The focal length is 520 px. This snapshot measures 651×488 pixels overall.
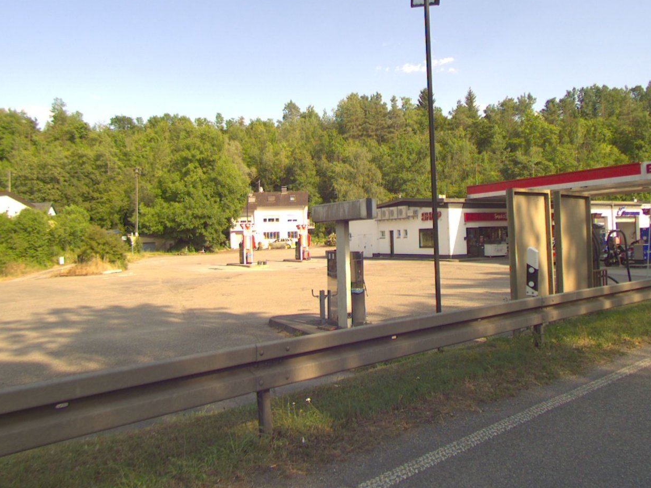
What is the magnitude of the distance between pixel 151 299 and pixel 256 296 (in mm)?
3414

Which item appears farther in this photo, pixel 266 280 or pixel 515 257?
pixel 266 280

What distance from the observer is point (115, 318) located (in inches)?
516

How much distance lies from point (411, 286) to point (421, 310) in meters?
6.93

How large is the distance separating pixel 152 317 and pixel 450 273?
53.7 ft

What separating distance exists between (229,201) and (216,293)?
5157 cm

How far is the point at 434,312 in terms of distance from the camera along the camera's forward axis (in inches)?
502

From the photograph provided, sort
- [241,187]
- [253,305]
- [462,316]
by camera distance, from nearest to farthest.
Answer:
[462,316] → [253,305] → [241,187]

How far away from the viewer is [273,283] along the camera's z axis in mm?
22401

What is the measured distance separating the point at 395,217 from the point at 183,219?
32008 mm

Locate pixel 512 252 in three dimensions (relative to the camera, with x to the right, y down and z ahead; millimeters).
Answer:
(2707, 112, 7694)

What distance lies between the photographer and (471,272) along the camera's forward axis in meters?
25.9

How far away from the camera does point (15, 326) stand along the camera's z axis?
11917 millimetres

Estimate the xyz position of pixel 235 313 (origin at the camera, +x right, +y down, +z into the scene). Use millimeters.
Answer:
(-2295, 1704, 13268)

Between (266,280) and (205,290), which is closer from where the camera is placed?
(205,290)

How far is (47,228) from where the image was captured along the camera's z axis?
45.0 m

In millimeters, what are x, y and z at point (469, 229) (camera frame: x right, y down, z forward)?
(11845, -1204, 43449)

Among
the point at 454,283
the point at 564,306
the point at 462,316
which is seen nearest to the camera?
the point at 564,306

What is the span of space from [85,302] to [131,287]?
16.8ft

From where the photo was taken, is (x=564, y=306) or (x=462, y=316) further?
(x=462, y=316)

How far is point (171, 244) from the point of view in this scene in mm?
78606

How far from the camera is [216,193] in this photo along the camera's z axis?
2705 inches

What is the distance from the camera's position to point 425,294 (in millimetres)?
16508
